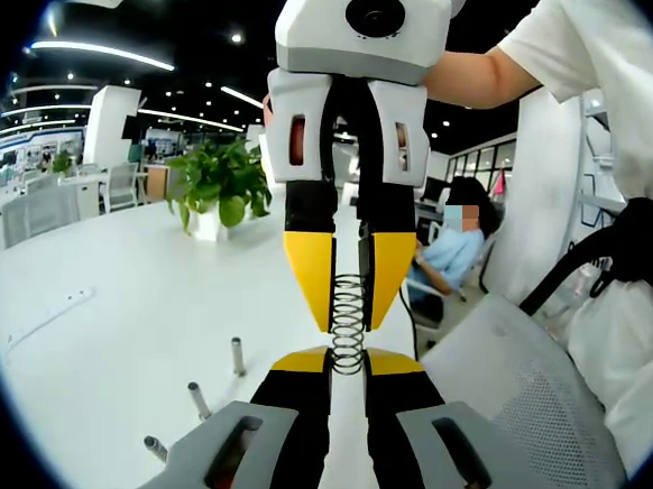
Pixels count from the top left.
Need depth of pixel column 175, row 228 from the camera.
69.4 centimetres
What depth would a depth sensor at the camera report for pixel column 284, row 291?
47.0 centimetres
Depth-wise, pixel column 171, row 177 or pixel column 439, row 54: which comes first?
Pixel column 439, row 54
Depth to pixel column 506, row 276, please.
218.7 centimetres
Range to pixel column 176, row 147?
521.5 centimetres
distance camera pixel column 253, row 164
59.2 centimetres
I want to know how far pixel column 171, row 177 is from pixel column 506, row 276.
553.0 centimetres
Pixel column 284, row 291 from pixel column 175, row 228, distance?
50.9 centimetres
